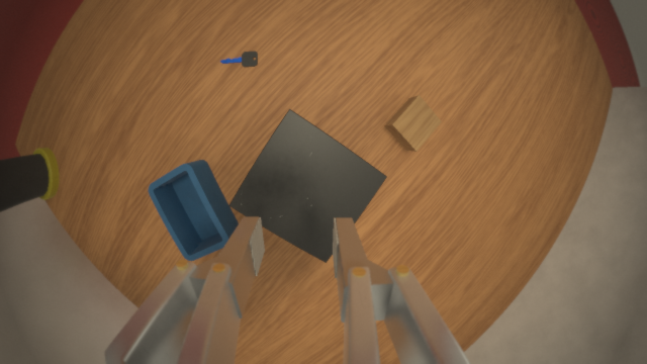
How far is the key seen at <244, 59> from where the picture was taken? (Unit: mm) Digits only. 257
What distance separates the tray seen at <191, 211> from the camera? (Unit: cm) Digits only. 28.0
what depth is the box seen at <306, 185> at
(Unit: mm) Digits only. 222
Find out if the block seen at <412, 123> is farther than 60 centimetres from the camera no
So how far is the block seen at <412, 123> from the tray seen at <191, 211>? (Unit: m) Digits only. 0.290
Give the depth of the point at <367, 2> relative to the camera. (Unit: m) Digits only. 0.262
